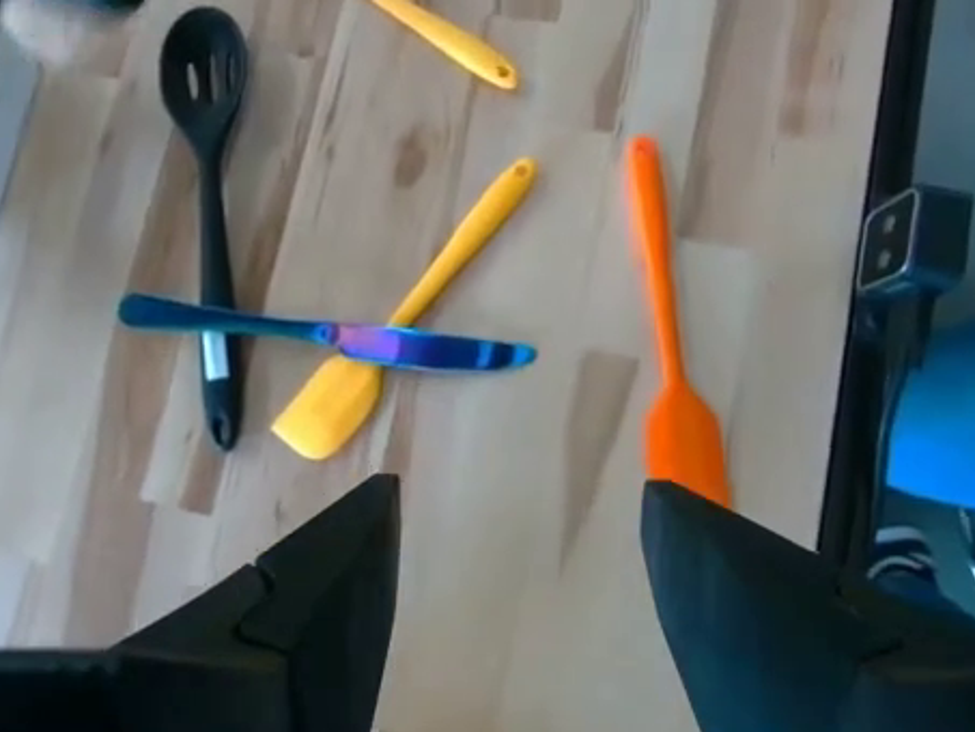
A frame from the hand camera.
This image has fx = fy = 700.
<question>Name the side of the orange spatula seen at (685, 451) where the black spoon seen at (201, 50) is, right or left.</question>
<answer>Left</answer>
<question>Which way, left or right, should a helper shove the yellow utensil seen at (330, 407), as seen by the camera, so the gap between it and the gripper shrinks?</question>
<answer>Right</answer>
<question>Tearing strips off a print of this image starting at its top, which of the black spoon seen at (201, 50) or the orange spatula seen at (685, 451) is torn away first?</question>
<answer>The black spoon</answer>
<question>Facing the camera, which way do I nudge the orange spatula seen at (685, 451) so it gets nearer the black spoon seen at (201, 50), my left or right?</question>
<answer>Right</answer>
